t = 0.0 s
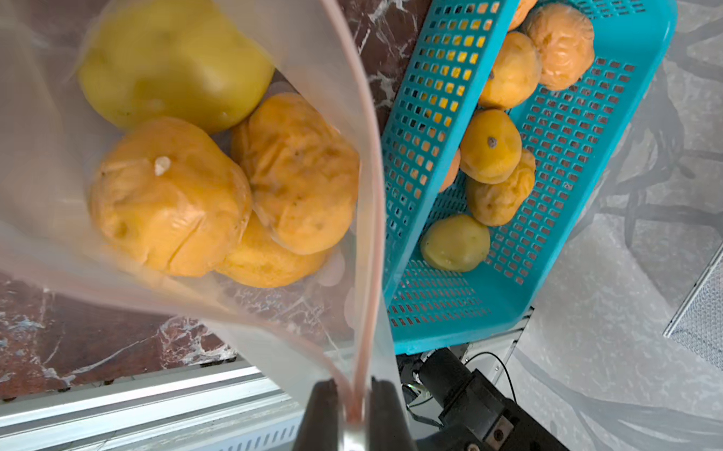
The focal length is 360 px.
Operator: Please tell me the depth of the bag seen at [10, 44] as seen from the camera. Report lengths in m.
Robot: Approximately 0.172 m.
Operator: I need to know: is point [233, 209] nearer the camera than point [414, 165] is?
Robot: yes
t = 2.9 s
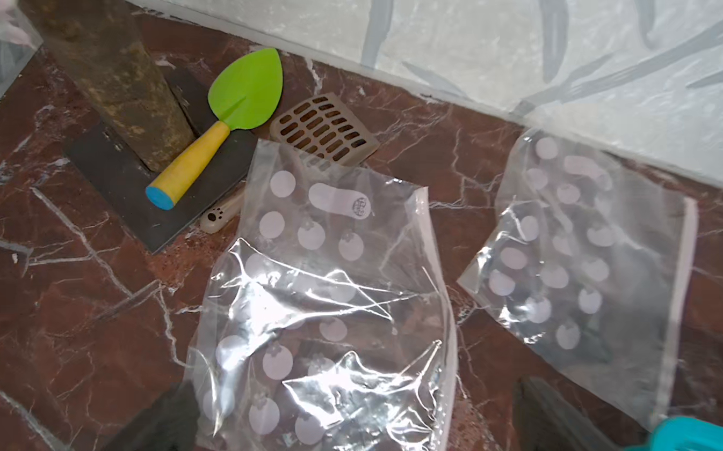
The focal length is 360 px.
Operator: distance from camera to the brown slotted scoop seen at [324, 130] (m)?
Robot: The camera is 0.374 m from the brown slotted scoop seen at [324, 130].
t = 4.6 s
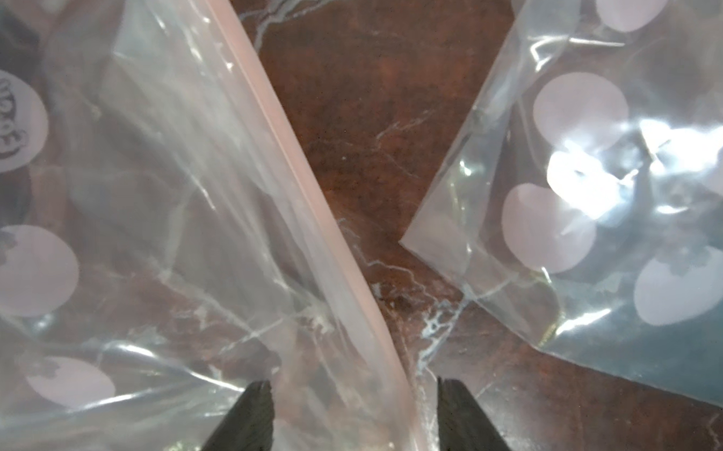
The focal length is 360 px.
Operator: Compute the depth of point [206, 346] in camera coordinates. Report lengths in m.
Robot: Estimated at 0.118 m.
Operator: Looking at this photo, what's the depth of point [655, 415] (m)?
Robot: Maybe 0.129 m.
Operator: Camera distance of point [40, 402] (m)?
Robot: 0.116 m, roughly.
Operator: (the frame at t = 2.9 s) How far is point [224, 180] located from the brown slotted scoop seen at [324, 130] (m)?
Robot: Looks like 0.112 m.
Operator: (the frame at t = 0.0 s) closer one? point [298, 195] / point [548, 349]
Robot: Point [298, 195] is nearer.
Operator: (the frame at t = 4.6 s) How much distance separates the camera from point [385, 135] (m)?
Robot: 0.112 m from the camera.
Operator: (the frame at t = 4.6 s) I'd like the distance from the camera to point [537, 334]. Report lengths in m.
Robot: Its depth is about 0.118 m.
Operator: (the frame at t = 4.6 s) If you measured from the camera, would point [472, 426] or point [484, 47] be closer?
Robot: Point [472, 426] is nearer the lens.
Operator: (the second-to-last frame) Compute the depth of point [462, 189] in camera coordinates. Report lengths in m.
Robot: Depth: 0.398 m.
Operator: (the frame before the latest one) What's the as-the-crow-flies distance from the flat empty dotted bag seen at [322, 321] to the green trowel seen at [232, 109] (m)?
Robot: approx 0.224 m
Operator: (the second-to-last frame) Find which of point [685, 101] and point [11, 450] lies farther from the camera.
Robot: Point [685, 101] is further away.
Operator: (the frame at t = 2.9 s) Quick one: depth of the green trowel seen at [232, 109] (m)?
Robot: Looks like 0.373 m.
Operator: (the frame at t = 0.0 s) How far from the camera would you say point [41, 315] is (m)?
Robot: Roughly 0.241 m from the viewpoint.
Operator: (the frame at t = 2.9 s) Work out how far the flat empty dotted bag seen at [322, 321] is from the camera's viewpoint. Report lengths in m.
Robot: Roughly 0.329 m.
